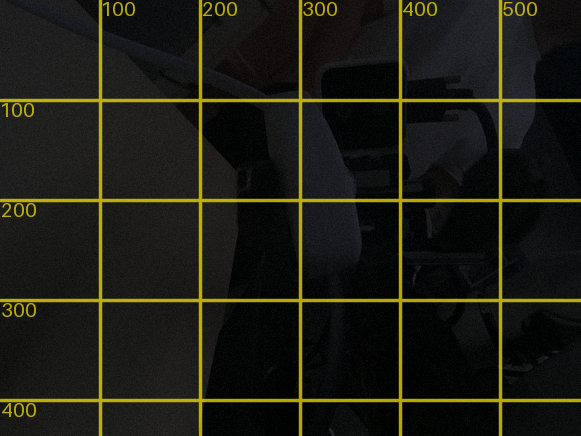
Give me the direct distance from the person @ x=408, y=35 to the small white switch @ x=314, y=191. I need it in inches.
29.0
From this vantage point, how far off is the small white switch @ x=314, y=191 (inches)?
3.2
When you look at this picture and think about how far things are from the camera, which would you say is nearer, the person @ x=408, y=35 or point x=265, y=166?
point x=265, y=166
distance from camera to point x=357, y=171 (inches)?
7.0
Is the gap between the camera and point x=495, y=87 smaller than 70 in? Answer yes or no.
yes
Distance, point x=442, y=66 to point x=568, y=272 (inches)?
21.8
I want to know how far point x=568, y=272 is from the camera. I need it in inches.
11.1
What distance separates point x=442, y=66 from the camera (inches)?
27.8
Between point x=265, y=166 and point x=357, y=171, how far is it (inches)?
3.4
